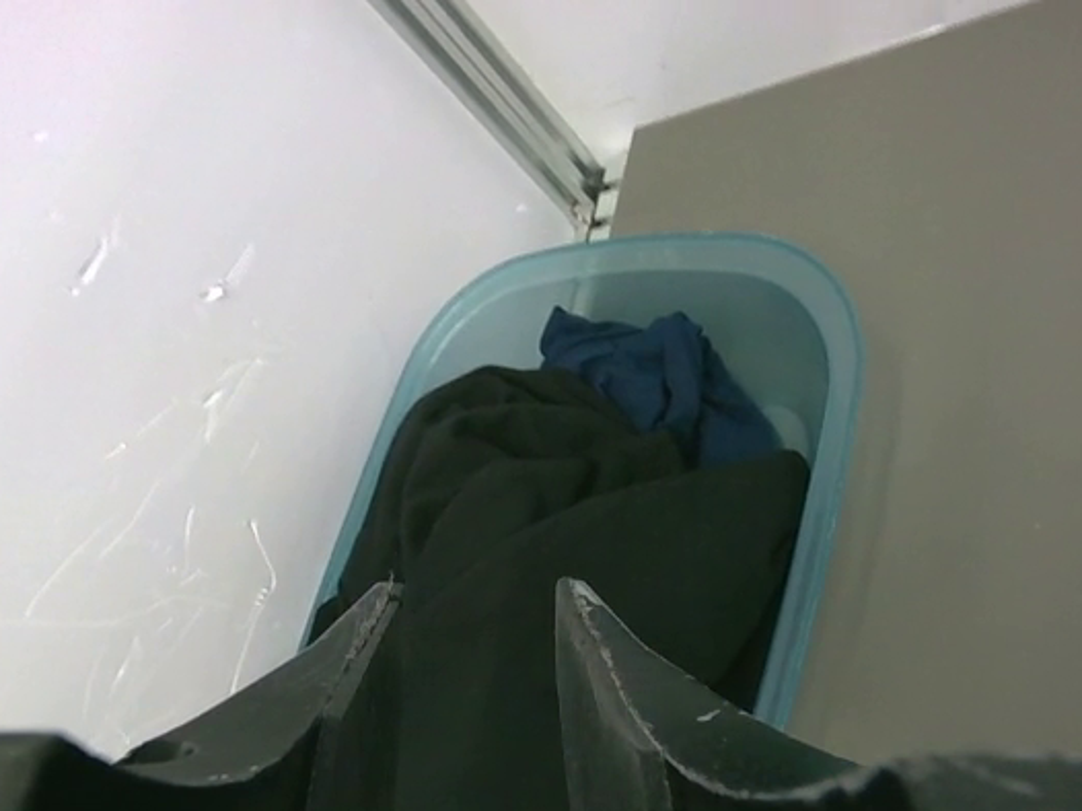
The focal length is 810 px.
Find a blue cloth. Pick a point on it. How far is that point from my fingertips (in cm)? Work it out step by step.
Where the fingertips would meet: at (478, 599), depth ≈ 14.9 cm
Blue cloth: at (661, 371), depth ≈ 39.1 cm
Ahead = object depth - fingertip depth = 39.1 - 14.9 = 24.2 cm
Right of the fingertips ≈ 9.1 cm
Down from the fingertips ≈ -7.9 cm
Straight-line distance = √(ahead² + right² + down²) = √(24.2² + 9.1² + (-7.9)²) = 27.0 cm
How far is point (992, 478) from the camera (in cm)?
32.2
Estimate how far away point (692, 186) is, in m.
0.482
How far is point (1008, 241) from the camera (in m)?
0.352
